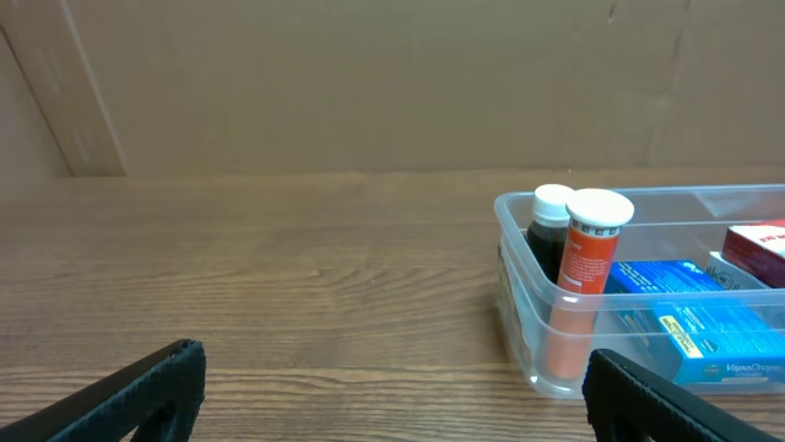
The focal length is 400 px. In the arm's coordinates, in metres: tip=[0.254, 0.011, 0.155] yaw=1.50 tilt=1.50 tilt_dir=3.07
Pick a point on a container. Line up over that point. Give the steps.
Container: pixel (515, 276)
Spot straight below the gripper: below the image
Gap right in the image ≈ 0.082 m
Gap up in the image ≈ 0.150 m
Image right, in the arm's axes = (cos(yaw), sin(yaw)) = (cos(1.50), sin(1.50)) = (0.071, 0.997)
Image up, in the arm's axes = (-sin(yaw), cos(yaw)) = (-0.997, 0.071)
Move = gap right × image right + gap up × image up = 0.082 × (0.071, 0.997) + 0.150 × (-0.997, 0.071) = (-0.144, 0.092) m
New position = tip + move = (0.254, 0.011) + (-0.144, 0.092) = (0.110, 0.103) m
Distance to move = √((-0.144)² + 0.092²) = 0.171 m
Already lined up (within 0.02 m)? 0.171 ≥ 0.02, so no
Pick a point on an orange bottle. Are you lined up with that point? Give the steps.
Orange bottle: pixel (585, 270)
Spot straight below the gripper: below the image
Gap right in the image ≈ 0.111 m
Gap up in the image ≈ 0.120 m
Image right, in the arm's axes = (cos(yaw), sin(yaw)) = (cos(1.50), sin(1.50)) = (0.071, 0.997)
Image up, in the arm's axes = (-sin(yaw), cos(yaw)) = (-0.997, 0.071)
Move = gap right × image right + gap up × image up = 0.111 × (0.071, 0.997) + 0.120 × (-0.997, 0.071) = (-0.112, 0.119) m
New position = tip + move = (0.254, 0.011) + (-0.112, 0.119) = (0.142, 0.130) m
Distance to move = √((-0.112)² + 0.119²) = 0.163 m
Lined up (within 0.02 m)? 0.163 ≥ 0.02, so no
